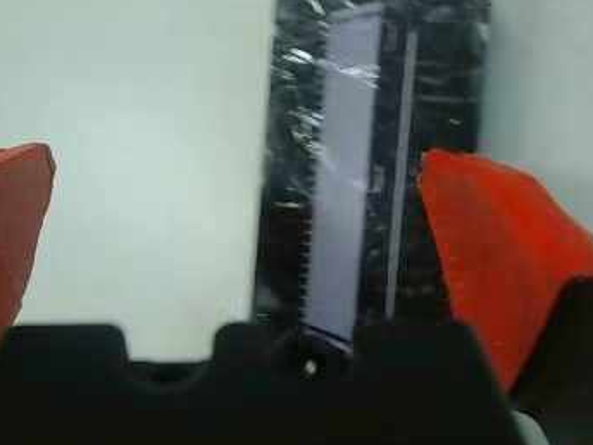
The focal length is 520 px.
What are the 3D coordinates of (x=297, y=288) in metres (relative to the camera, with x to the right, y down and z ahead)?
(0.000, 0.021, 0.164)

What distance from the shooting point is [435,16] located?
149 millimetres

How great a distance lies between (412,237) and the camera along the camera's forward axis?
0.504ft

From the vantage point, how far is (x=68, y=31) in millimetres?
214

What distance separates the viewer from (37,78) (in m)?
0.218

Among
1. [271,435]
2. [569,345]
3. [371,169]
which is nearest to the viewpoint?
[271,435]

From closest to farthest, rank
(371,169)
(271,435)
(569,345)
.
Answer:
(271,435) < (569,345) < (371,169)

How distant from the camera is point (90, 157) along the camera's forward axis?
209mm

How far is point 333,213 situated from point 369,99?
0.035 meters

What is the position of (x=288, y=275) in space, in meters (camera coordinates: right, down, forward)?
(-0.003, 0.017, 0.165)

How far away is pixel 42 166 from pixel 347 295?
0.093 meters

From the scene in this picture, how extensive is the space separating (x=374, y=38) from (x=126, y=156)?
10.9cm

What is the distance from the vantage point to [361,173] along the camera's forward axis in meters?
0.157

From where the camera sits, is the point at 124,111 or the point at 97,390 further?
the point at 124,111

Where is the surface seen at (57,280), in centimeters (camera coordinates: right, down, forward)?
(-10.3, 2.5, 21.5)

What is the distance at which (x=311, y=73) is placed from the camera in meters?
0.161

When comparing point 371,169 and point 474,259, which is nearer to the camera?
point 474,259

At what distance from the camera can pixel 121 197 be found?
206mm

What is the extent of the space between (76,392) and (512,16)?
167 mm

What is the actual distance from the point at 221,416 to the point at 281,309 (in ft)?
0.383

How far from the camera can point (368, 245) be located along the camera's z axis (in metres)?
0.157

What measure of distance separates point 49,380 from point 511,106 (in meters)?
0.156

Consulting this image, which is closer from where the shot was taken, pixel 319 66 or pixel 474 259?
pixel 474 259
